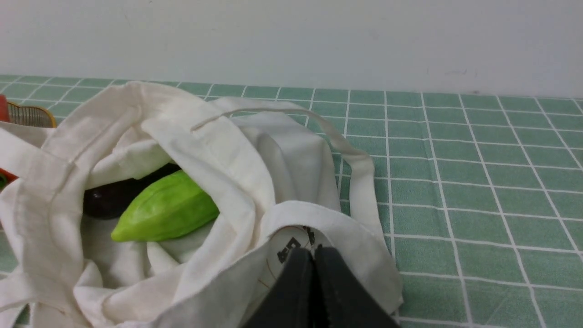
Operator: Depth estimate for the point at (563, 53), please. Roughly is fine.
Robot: around 0.49 m
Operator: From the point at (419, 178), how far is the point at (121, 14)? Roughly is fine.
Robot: around 0.41 m
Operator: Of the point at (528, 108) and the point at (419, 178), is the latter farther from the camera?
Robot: no
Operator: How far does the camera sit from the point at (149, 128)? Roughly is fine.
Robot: around 0.30 m
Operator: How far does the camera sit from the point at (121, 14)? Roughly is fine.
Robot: around 0.52 m
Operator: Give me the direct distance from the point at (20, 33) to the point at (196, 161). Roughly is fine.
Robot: around 0.45 m
